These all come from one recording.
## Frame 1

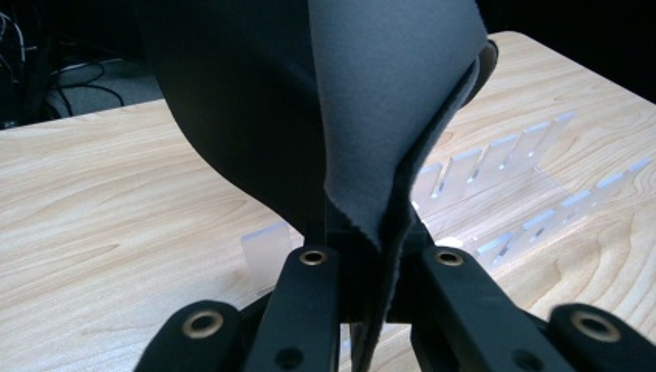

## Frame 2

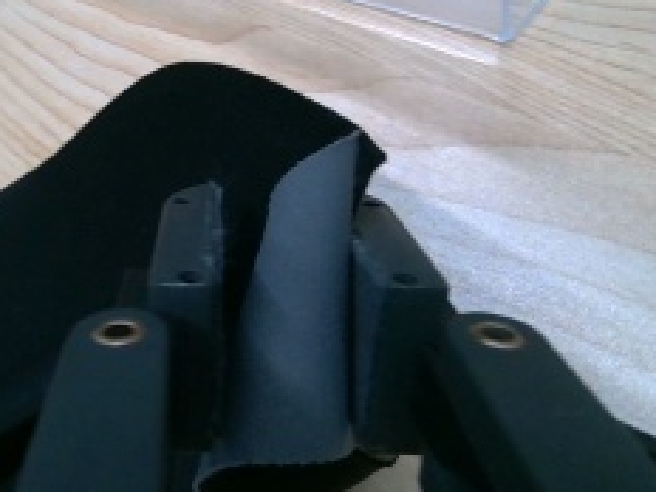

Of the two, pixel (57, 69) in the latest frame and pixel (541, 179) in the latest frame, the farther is pixel (57, 69) in the latest frame.
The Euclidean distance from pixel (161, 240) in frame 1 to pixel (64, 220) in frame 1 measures 7.6 centimetres.
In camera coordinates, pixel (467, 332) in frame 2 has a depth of 7.6 centimetres.
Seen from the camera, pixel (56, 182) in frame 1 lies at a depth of 29.9 centimetres.
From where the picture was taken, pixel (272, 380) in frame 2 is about 8.4 centimetres away.
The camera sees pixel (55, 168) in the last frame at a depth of 18.1 centimetres.
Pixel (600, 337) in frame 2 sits 13.0 centimetres from the camera.
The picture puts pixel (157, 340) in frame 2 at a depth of 6.8 centimetres.
